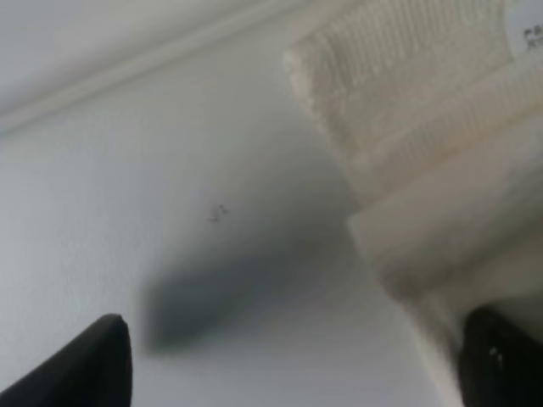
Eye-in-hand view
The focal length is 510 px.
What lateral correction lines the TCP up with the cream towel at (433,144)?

29 mm to the right

